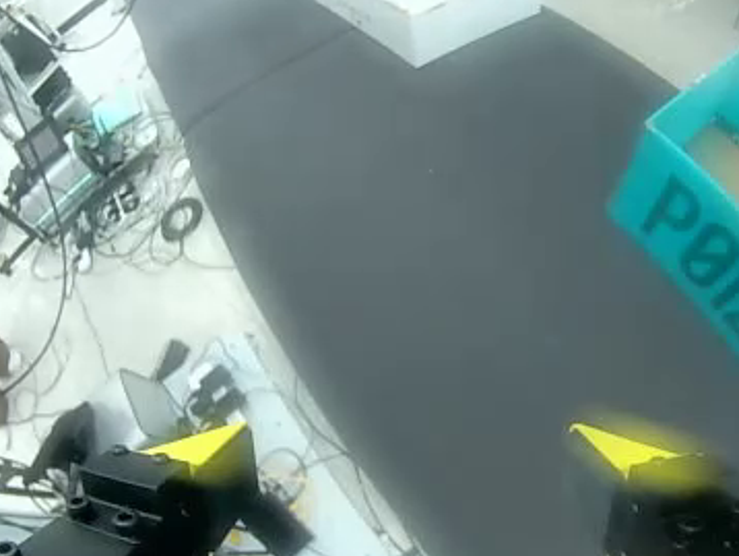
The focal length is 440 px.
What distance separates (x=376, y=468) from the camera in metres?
0.411

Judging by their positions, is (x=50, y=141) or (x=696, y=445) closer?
(x=696, y=445)

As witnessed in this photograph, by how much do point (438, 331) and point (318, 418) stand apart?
2.507ft

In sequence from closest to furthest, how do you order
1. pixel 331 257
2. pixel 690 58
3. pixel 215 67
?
pixel 331 257 → pixel 215 67 → pixel 690 58

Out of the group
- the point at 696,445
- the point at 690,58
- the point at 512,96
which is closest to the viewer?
the point at 696,445

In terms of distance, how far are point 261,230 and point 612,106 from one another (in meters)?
0.534

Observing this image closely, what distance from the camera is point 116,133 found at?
1875 millimetres

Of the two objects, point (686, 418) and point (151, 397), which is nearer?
point (686, 418)

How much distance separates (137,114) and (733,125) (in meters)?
2.328

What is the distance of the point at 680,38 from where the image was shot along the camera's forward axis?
5.340ft

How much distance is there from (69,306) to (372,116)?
5.607 ft

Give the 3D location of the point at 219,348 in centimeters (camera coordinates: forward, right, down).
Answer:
(124.9, -45.3, 20.9)

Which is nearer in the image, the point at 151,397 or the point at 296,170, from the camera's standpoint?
the point at 296,170

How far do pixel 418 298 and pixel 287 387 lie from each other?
2.667 ft

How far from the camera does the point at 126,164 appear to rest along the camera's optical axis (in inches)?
69.84

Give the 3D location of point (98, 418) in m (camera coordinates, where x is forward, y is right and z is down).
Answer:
(0.978, -0.749, 0.377)

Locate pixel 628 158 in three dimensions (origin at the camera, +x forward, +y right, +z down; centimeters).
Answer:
(49.6, 34.5, -16.3)

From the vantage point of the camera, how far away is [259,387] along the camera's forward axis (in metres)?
1.159

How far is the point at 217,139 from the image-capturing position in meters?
0.660

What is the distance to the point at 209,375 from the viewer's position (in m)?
1.156

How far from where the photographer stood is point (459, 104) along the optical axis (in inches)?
23.12

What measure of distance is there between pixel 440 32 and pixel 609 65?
0.286 metres

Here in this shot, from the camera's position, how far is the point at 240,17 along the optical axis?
84.3 centimetres
